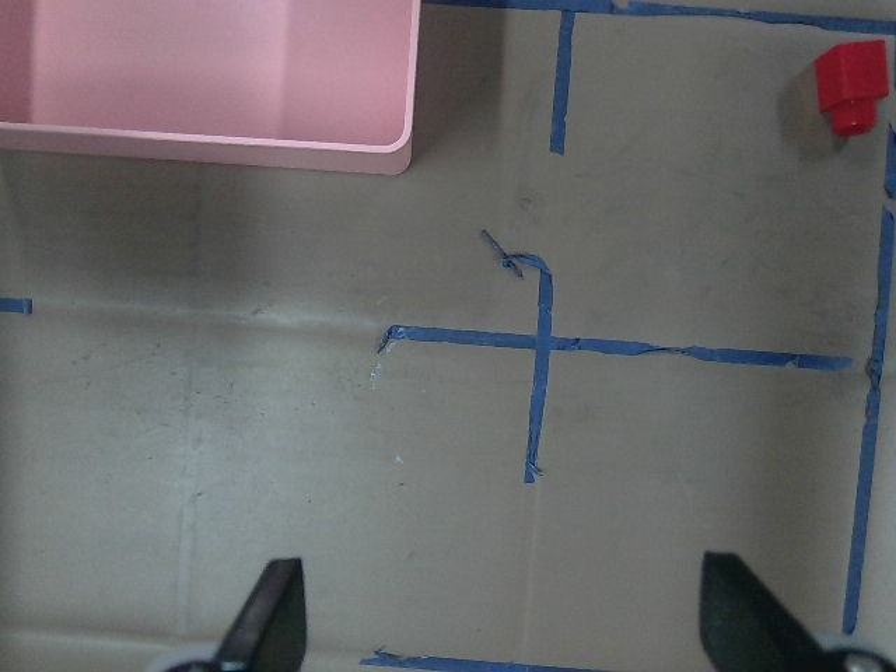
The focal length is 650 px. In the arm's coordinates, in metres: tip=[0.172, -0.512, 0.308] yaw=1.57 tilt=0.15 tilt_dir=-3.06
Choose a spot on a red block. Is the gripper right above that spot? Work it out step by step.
Red block: pixel (853, 84)
Going straight down, the gripper lands at: (475, 433)
Offset right in the image ≈ 0.254 m
Offset up in the image ≈ 0.231 m
Image right, in the arm's axes = (cos(yaw), sin(yaw)) = (cos(1.57), sin(1.57)) = (0.001, 1.000)
Image up, in the arm's axes = (-sin(yaw), cos(yaw)) = (-1.000, 0.001)
Move = offset right · image right + offset up · image up = 0.254 · (0.001, 1.000) + 0.231 · (-1.000, 0.001) = (-0.231, 0.254) m
Target = tip + move = (0.172, -0.512) + (-0.231, 0.254) = (-0.059, -0.258) m
Distance to move = √((-0.231)² + 0.254²) = 0.343 m
Lined up (within 0.02 m)? 0.343 ≥ 0.02, so no
